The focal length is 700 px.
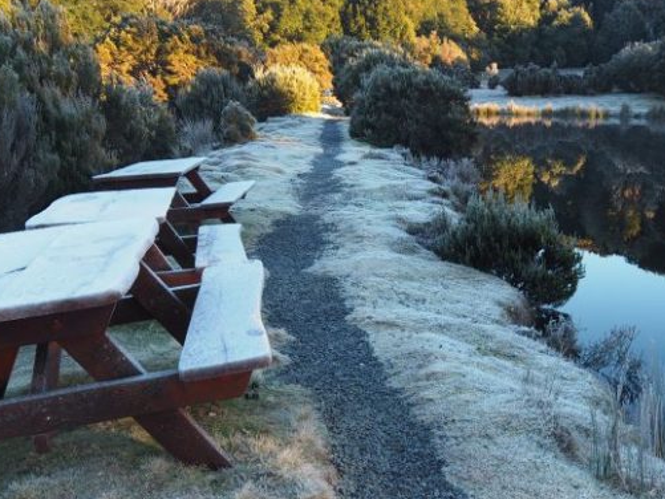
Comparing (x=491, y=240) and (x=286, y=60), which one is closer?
(x=491, y=240)

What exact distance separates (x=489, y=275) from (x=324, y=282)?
180cm

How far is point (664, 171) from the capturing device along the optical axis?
615 inches

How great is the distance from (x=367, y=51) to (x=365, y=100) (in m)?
12.8

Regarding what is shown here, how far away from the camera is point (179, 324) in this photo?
361 centimetres

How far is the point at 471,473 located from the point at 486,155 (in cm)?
1648

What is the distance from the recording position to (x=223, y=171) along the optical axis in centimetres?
1164

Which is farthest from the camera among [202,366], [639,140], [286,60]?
[286,60]

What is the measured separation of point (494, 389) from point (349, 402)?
847mm

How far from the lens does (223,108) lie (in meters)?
18.4

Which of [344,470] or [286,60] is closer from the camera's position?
[344,470]

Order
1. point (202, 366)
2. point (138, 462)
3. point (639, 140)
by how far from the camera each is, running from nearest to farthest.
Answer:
point (202, 366), point (138, 462), point (639, 140)

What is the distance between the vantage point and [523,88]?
3894cm

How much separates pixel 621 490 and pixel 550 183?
12166 millimetres

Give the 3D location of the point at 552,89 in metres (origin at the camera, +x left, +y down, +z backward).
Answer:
(-12.43, -8.99, -38.78)

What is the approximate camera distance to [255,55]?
28830 mm

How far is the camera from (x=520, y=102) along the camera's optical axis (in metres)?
36.2

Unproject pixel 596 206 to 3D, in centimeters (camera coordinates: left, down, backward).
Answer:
(-486, -79, -1250)

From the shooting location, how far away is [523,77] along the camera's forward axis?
39.1 meters

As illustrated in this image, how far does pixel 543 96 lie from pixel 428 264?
34572 millimetres

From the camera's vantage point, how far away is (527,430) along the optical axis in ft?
11.2

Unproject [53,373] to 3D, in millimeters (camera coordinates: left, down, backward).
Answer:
(1204, 542, -3103)

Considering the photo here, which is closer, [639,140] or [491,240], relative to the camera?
[491,240]
